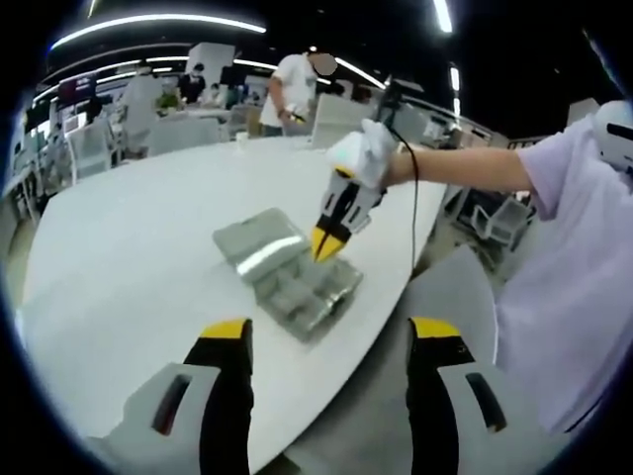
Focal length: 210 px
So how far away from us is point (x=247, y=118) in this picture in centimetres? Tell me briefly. Looks like 275.8 cm.
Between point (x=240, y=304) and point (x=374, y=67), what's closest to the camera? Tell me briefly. Point (x=240, y=304) is closer.
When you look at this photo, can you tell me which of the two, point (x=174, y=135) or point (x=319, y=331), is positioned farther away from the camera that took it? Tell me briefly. point (x=174, y=135)
